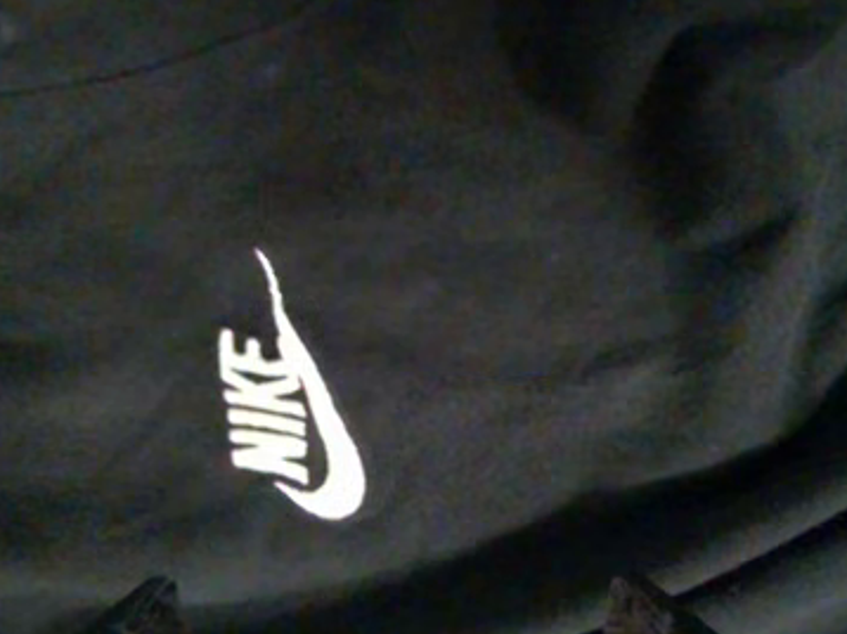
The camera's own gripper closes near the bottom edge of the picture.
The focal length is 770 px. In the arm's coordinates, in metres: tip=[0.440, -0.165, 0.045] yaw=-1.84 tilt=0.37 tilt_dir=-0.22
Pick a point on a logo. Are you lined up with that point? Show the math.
Logo: pixel (266, 379)
Spot straight below the gripper: (403, 491)
Gap right in the image ≈ -0.027 m
Gap up in the image ≈ 0.023 m
Image right, in the arm's axes = (cos(yaw), sin(yaw)) = (cos(-1.84), sin(-1.84)) = (-0.266, -0.964)
Image up, in the arm's axes = (-sin(yaw), cos(yaw)) = (0.964, -0.266)
Move = gap right * image right + gap up * image up = -0.027 * (-0.266, -0.964) + 0.023 * (0.964, -0.266) = (0.029, 0.020) m
Goal = tip + move = (0.440, -0.165) + (0.029, 0.020) = (0.469, -0.145) m
Length of the move = sqrt(0.029^2 + 0.020^2) = 0.035 m
Lined up (within 0.02 m)? 0.035 >= 0.02, so no
